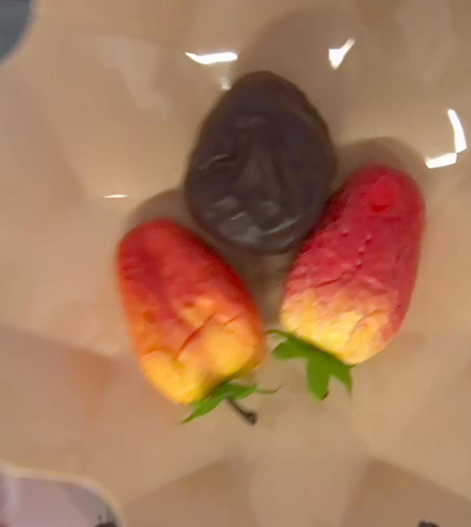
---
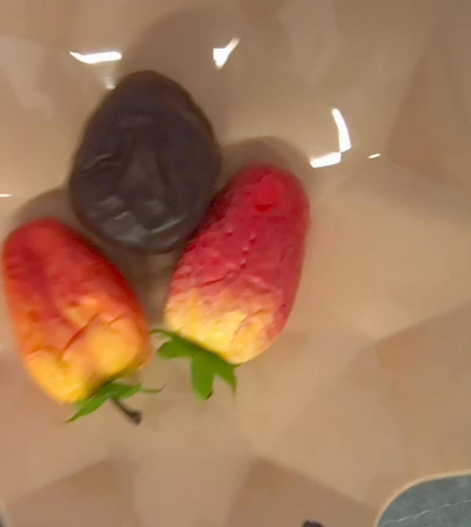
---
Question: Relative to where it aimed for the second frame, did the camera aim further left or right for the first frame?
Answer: Left

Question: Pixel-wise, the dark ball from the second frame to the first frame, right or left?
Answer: Right

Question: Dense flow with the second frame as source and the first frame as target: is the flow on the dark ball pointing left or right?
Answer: Right

